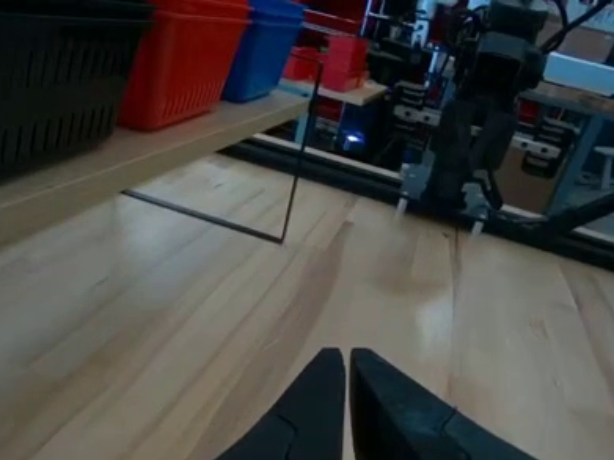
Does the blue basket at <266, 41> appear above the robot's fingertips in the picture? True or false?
true
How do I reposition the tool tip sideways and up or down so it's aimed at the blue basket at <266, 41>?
4.0 cm left and 9.7 cm up
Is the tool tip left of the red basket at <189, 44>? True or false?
false
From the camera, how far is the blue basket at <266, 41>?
36.0 cm
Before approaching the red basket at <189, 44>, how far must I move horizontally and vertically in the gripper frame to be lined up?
7.0 cm left and 8.4 cm up
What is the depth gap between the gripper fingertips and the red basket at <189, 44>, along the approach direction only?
18.7 cm
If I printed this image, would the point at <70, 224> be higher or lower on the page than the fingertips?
higher
